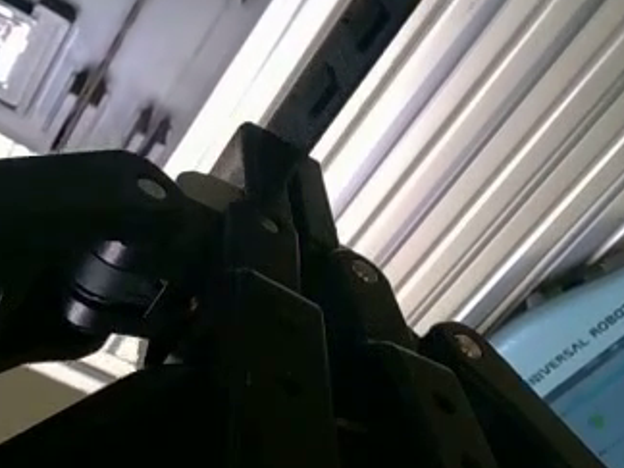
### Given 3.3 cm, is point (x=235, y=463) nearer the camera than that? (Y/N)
N

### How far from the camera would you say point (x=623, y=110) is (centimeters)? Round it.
It's roughly 39 cm from the lens.

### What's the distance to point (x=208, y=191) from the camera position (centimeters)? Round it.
It's roughly 12 cm from the lens.

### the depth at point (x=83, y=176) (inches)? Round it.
Approximately 4 in.

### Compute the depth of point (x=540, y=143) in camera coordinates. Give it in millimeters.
Roughly 398 mm from the viewpoint.

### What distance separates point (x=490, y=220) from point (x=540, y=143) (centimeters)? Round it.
About 5 cm apart.

